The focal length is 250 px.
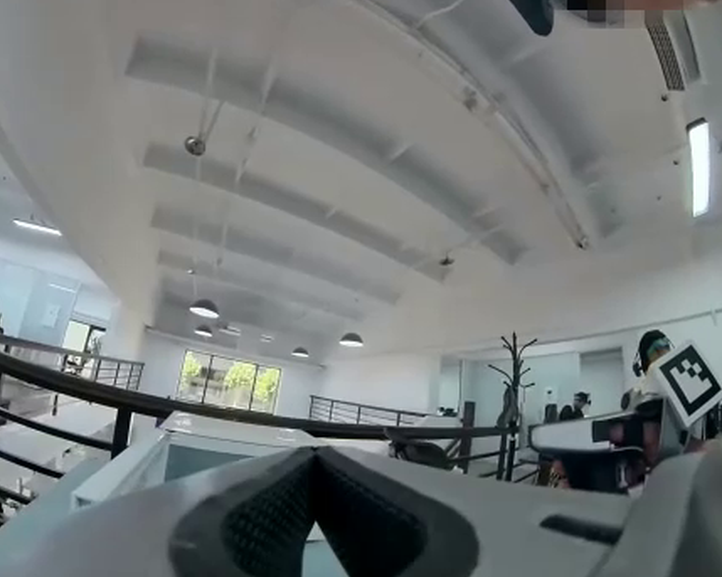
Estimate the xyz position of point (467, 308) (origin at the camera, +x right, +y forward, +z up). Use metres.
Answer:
(2.211, 5.255, -0.383)

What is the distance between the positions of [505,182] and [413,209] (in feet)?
4.361

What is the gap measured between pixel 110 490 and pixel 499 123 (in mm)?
3133

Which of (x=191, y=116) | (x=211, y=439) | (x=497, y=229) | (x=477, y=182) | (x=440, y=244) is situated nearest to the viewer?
(x=211, y=439)

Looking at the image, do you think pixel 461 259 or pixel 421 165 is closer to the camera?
pixel 421 165

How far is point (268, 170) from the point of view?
130.72 inches

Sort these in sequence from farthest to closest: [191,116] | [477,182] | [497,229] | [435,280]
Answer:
[435,280] → [497,229] → [477,182] → [191,116]

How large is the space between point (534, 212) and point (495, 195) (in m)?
0.707

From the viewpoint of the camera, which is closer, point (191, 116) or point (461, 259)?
point (191, 116)

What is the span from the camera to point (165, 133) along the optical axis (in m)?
2.516

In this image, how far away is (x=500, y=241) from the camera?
425.2 centimetres

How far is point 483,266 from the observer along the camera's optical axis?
4983 millimetres

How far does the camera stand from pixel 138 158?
2613 millimetres

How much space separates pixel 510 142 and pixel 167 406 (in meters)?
3.388

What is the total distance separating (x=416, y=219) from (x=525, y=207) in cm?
161.3

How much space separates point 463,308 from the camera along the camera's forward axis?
5300mm

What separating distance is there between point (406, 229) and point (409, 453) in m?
3.903

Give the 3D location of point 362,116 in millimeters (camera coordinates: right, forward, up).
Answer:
(76, 2537, 1838)

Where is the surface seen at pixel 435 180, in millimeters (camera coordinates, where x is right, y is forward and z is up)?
(986, 3293, 1408)

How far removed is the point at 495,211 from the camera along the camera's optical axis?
3637 millimetres

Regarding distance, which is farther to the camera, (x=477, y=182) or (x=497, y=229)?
(x=497, y=229)

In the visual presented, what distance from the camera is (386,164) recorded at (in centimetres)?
301.4

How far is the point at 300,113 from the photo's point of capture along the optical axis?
2.462 meters
